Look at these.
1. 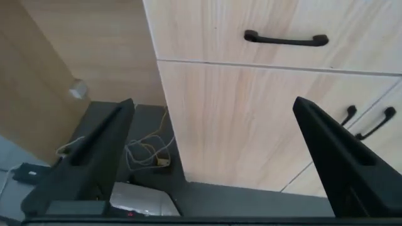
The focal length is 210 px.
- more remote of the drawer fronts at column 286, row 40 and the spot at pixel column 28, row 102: the spot at pixel column 28, row 102
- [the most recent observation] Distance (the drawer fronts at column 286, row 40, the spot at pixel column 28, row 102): 111.2 centimetres
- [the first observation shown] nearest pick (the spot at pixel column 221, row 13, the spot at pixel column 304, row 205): the spot at pixel column 221, row 13
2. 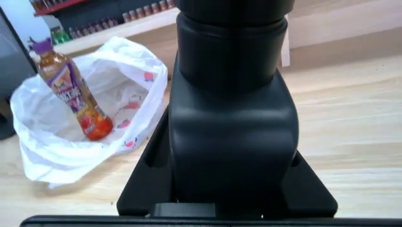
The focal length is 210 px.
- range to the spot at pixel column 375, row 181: 22.3 centimetres
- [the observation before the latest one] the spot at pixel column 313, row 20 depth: 31.5 centimetres
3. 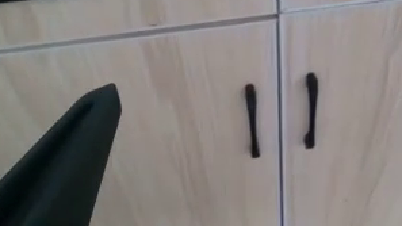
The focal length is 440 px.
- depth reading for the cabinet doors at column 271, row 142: 64.1 centimetres
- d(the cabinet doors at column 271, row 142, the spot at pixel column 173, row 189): 18.0 centimetres
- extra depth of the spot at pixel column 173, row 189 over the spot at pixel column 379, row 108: 11.2 centimetres
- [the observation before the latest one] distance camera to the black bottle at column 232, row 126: 5.8 centimetres
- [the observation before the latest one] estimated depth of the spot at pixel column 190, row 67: 6.3 centimetres
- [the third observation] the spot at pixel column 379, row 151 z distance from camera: 69.0 centimetres
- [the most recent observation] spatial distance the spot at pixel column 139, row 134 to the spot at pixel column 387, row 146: 38.9 centimetres
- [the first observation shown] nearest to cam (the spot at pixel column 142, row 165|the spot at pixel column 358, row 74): the spot at pixel column 358, row 74
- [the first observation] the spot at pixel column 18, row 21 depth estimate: 86.3 centimetres
